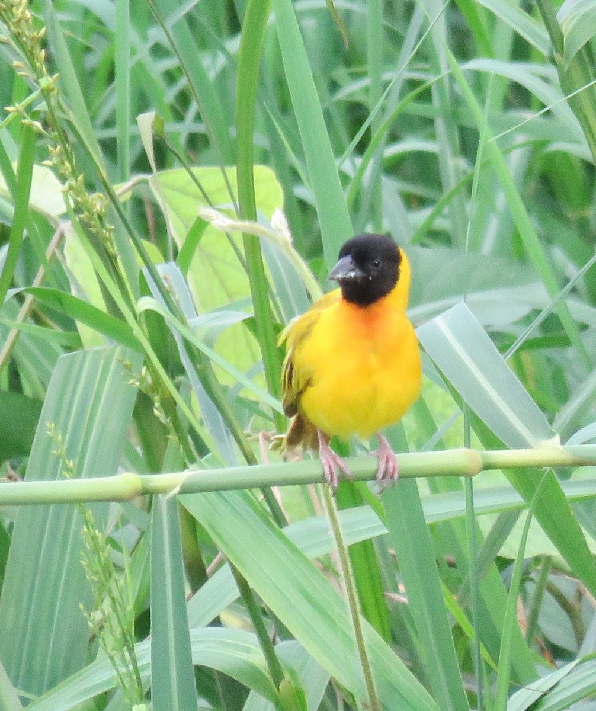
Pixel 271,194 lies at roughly 0.596 m from the camera.
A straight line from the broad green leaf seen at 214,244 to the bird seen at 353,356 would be 0.089 m long.
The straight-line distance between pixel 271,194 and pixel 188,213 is 0.035 m.
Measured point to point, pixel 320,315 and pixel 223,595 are 0.122 m apart.
